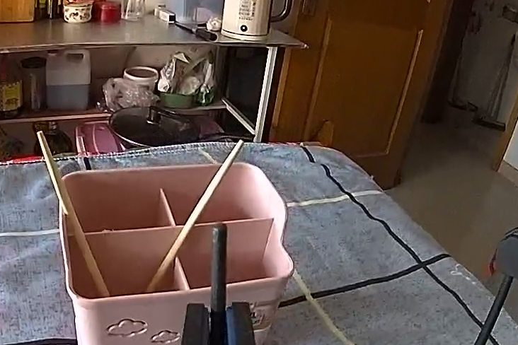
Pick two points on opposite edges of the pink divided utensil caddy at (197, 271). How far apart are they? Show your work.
Real size ~ 15.1 cm
Edges: (67, 287), (291, 261)
Size in pixels = sqrt((291 - 67)**2 + (287 - 261)**2) = 226 px
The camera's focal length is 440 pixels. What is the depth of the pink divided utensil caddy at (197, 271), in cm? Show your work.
Depth = focal length * real size / size in pixels = 440 * 15.1 / 226 = 29.4 cm
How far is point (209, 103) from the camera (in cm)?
163.9
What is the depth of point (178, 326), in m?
0.276
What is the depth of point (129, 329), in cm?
26.5
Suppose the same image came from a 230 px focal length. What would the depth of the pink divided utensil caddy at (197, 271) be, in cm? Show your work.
Depth = focal length * real size / size in pixels = 230 * 15.1 / 226 = 15.4 cm
